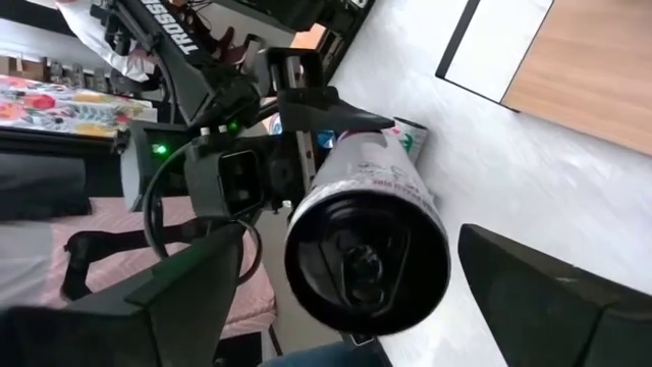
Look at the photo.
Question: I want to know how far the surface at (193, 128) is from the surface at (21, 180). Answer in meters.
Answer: Best guess: 2.464 meters.

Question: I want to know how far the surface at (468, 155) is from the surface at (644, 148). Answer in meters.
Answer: Best guess: 0.193 meters.

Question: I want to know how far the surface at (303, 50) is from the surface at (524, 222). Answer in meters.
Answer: Best guess: 0.343 meters.

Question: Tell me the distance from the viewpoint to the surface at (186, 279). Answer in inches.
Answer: Roughly 2.7 inches.

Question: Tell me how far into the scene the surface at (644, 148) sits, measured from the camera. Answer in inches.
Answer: 11.7 inches, roughly.

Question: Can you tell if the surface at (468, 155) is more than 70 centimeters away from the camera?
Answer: Nope

